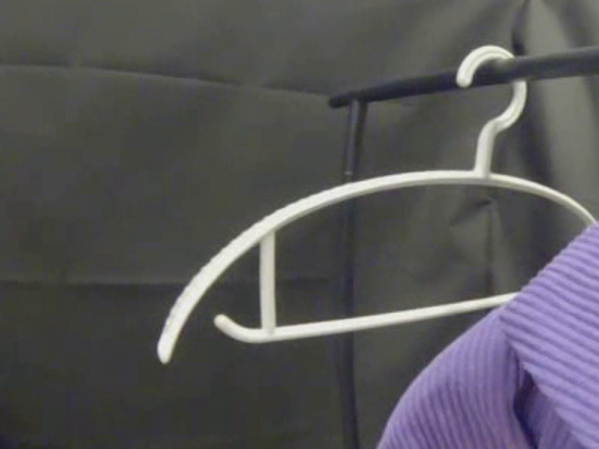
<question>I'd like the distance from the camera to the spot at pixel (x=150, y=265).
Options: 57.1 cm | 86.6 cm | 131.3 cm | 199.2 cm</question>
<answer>86.6 cm</answer>
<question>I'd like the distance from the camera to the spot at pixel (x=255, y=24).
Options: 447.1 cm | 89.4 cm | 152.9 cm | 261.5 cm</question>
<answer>89.4 cm</answer>
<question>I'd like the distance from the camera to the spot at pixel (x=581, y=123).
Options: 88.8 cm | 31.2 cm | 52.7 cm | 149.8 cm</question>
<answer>88.8 cm</answer>
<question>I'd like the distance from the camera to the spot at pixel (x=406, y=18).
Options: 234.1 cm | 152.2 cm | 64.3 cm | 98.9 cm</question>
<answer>98.9 cm</answer>
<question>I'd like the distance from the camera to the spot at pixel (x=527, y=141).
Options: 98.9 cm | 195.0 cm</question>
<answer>98.9 cm</answer>
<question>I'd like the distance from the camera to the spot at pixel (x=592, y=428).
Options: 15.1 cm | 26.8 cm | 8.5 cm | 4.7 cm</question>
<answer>8.5 cm</answer>
